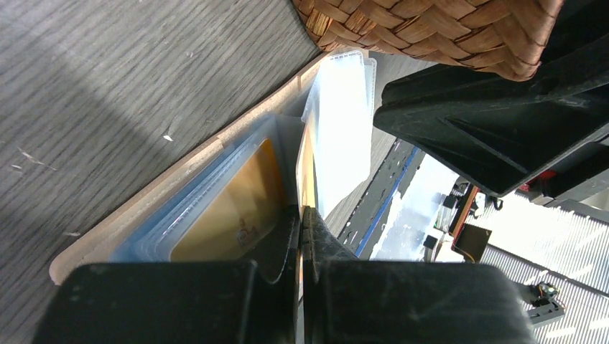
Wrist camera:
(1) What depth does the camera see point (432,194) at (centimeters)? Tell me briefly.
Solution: Point (432,194) is at a depth of 56.4 centimeters.
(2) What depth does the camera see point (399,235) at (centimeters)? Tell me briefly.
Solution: Point (399,235) is at a depth of 43.6 centimeters.
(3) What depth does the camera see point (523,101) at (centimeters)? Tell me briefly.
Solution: Point (523,101) is at a depth of 12.3 centimeters.
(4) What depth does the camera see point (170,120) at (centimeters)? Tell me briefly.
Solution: Point (170,120) is at a depth of 9.0 centimeters.
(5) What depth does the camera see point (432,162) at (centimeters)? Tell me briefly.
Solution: Point (432,162) is at a depth of 44.5 centimeters.
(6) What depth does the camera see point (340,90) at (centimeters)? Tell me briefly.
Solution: Point (340,90) is at a depth of 15.7 centimeters.
